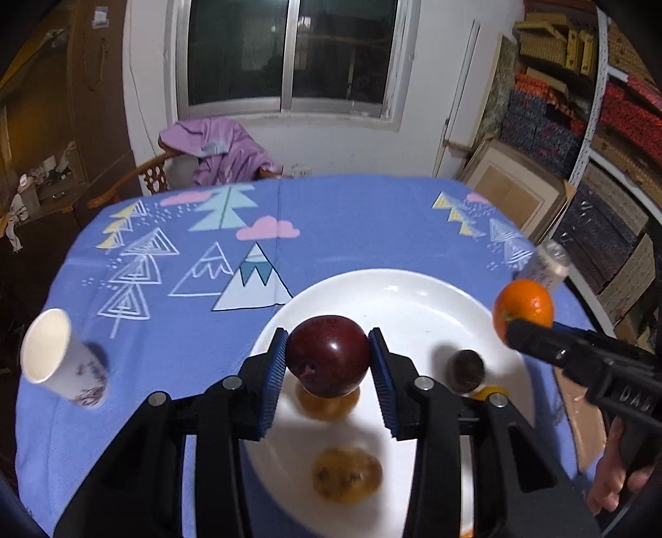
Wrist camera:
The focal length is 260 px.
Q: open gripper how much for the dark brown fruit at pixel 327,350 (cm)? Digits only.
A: 3.7
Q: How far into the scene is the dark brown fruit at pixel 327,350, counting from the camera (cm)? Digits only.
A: 10.3
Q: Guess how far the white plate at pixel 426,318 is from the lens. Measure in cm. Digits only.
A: 24.9
